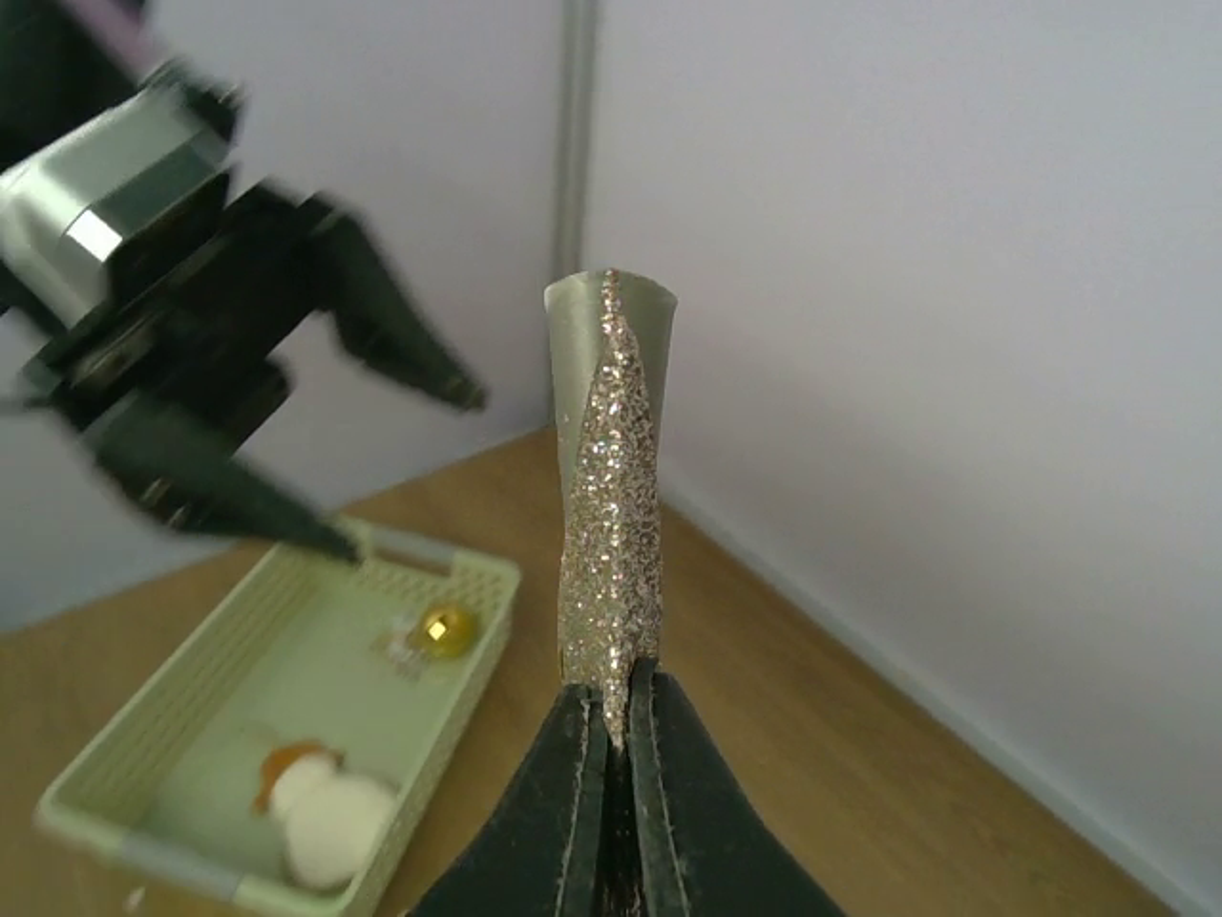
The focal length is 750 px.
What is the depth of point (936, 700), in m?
0.673
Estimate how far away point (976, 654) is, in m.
0.637
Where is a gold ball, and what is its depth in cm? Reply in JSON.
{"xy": [447, 631], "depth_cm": 63.3}
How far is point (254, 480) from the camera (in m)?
0.217
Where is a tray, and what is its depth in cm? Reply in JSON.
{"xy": [155, 797], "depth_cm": 53.3}
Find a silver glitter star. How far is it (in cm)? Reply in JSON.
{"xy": [613, 526], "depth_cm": 9.6}
